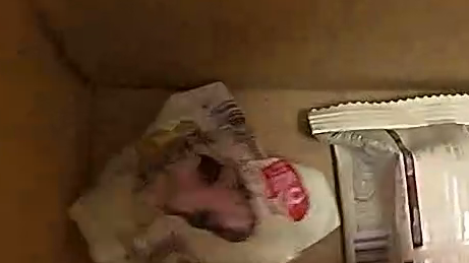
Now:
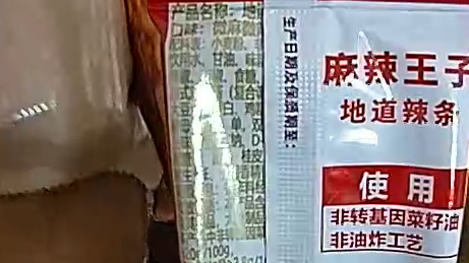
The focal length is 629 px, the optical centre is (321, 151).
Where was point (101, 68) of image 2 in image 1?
out of view
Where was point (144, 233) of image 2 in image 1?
out of view
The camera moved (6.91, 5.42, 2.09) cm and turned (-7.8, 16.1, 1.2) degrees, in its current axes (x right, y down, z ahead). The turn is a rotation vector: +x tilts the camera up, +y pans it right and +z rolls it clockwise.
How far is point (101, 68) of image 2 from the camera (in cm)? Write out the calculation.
In image 1: out of view, so can't triangulate
Estimated depth: about 17.1 cm
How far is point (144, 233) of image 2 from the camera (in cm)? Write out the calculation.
In image 1: out of view, so can't triangulate
Estimated depth: about 19.3 cm
